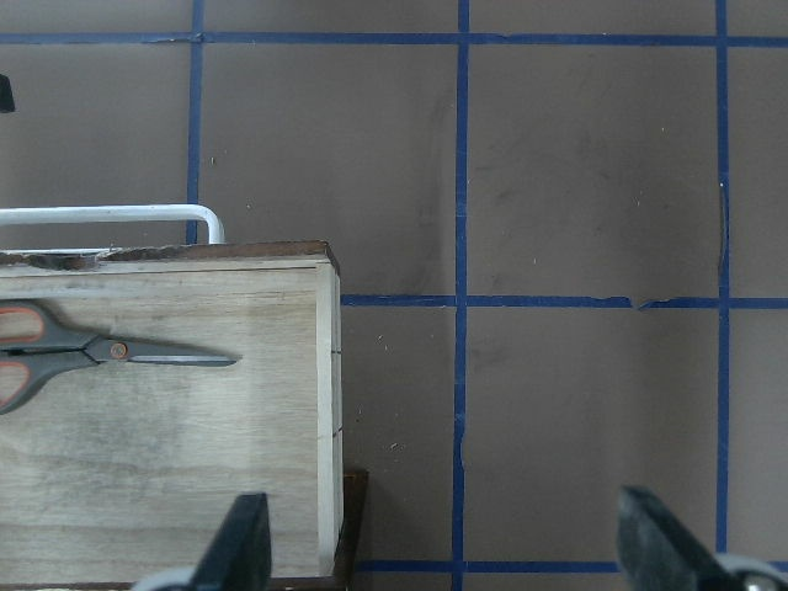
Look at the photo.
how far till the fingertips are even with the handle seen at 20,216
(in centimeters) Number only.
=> 23.0
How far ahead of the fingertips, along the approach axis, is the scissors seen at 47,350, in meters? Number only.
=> 0.234
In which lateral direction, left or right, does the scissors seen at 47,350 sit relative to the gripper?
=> left
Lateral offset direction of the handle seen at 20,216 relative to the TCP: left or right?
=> left
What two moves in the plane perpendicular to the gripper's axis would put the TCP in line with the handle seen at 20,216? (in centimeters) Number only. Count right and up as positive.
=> -26.7, 8.9
